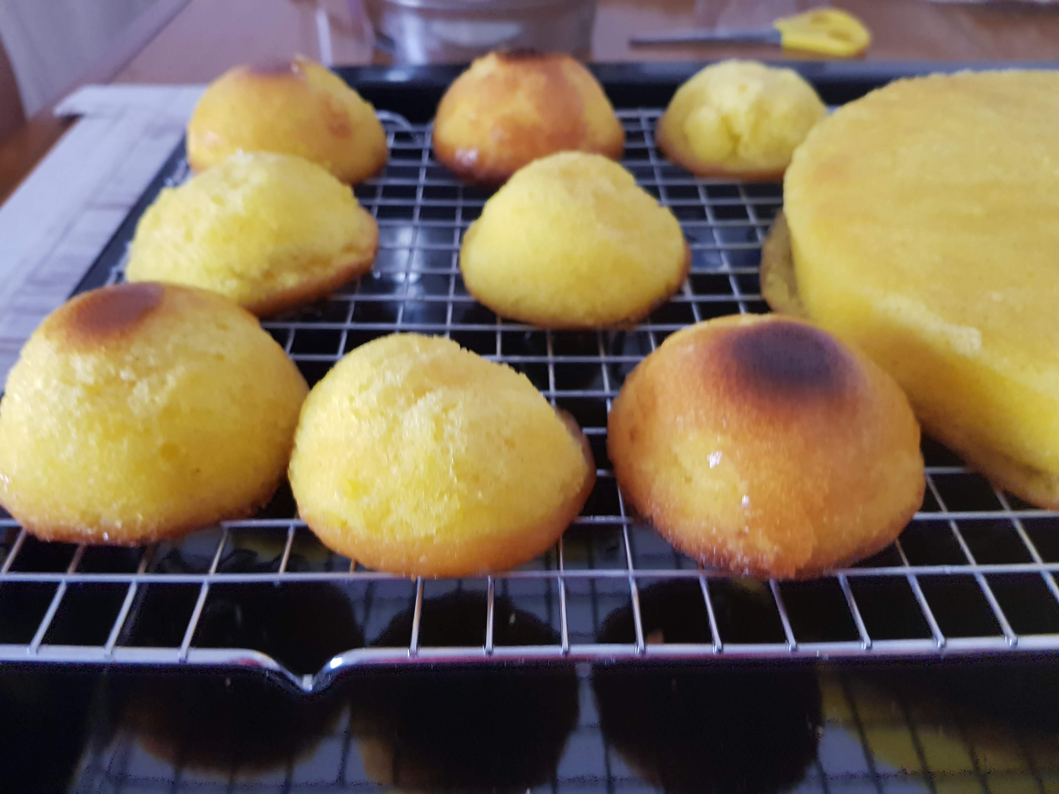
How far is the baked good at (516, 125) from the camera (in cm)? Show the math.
Edges: (432, 131), (623, 132)
Physical size ≈ 7.7 cm
Size in the image = √((623 − 432)² + (132 − 131)²) = 191 px
Focal length ≈ 790 px
Depth = focal length × physical size / size in the image = 790 × 7.7 / 191 = 31.8 cm
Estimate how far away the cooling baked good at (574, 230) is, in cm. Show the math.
Edges: (460, 251), (690, 252)
Physical size ≈ 7.2 cm
Size in the image = √((690 − 460)² + (252 − 251)²) = 230 px
Depth = focal length × physical size / size in the image = 790 × 7.2 / 230 = 24.7 cm
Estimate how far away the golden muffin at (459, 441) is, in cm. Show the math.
Edges: (287, 466), (594, 466)
Physical size ≈ 7.1 cm
Size in the image = 594 − 287 = 307 px
Depth = focal length × physical size / size in the image = 790 × 7.1 / 307 = 18.3 cm
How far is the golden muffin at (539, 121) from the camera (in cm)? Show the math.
Edges: (432, 132), (624, 132)
Physical size ≈ 7.7 cm
Size in the image = 624 − 432 = 192 px
Depth = focal length × physical size / size in the image = 790 × 7.7 / 192 = 31.7 cm
